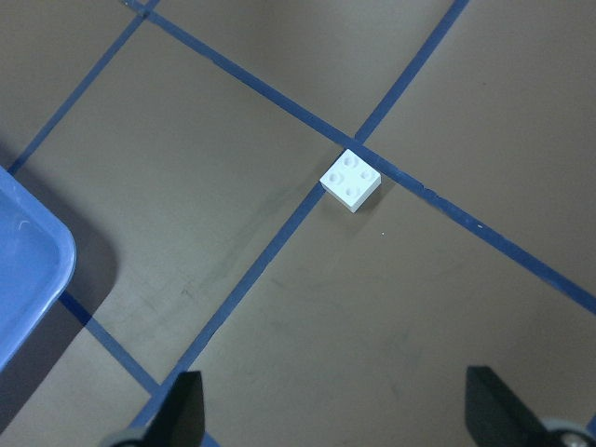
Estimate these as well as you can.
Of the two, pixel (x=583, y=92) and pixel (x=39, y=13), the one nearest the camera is pixel (x=583, y=92).
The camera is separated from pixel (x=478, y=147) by 0.321 m.
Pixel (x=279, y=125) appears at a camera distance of 0.355 m.
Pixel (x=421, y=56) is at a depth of 0.345 m.
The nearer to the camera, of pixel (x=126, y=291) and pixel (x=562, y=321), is pixel (x=562, y=321).
